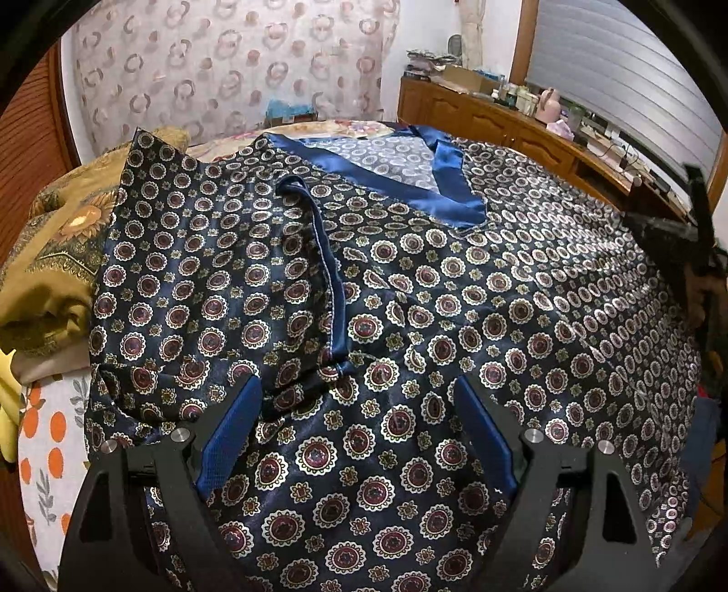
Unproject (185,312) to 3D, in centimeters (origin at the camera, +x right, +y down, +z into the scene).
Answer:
(-9.5, 0.3, 13.6)

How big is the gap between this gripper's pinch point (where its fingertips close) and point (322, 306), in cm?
3.9

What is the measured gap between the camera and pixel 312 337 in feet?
0.414

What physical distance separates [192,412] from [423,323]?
121mm

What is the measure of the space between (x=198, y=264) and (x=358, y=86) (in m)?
2.147

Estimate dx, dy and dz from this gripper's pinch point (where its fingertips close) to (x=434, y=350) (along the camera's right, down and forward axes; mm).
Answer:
(39, -13, 4)

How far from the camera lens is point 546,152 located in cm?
96.4

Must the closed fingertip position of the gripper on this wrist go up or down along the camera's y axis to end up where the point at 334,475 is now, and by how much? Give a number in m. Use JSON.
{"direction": "down", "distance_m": 0.030}

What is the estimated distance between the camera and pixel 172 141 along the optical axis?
8.54 inches

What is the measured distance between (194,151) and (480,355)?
1313mm

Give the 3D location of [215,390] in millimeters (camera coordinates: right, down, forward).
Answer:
(-64, 38, 113)

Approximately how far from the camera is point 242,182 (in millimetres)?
211

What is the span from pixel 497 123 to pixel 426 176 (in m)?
1.433

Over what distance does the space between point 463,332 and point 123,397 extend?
6.98 inches

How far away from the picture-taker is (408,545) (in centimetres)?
8.0

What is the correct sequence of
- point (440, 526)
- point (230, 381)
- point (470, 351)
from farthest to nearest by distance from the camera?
1. point (470, 351)
2. point (230, 381)
3. point (440, 526)

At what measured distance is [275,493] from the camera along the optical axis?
8.5 cm

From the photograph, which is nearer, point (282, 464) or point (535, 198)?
point (282, 464)

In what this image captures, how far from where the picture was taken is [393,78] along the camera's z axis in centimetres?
163.5

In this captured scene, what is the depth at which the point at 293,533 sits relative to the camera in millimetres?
76

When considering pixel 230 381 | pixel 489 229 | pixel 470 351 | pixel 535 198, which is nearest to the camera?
pixel 230 381

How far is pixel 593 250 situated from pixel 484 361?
210 mm

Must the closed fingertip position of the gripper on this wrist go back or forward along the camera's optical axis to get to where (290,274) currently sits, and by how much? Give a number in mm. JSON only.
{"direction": "forward", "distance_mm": 29}

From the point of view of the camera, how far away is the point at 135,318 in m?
0.120

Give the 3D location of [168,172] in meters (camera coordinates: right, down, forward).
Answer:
(-0.149, -0.105, 0.167)

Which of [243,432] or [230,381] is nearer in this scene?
[243,432]

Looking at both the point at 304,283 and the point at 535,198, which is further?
the point at 535,198
